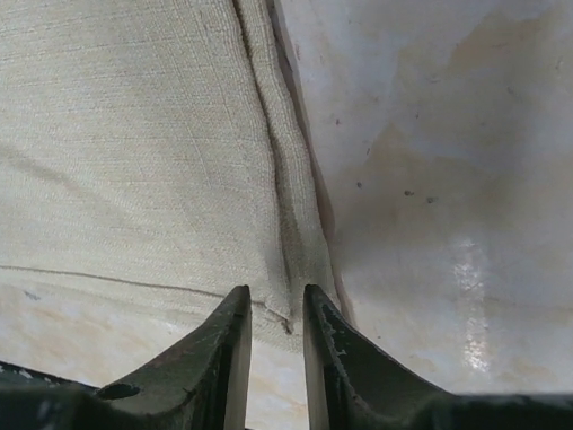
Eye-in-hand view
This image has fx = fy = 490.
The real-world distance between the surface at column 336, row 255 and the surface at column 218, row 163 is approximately 4 cm.
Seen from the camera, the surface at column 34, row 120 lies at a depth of 16 cm.
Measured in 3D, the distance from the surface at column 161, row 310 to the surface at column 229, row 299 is 9 cm.
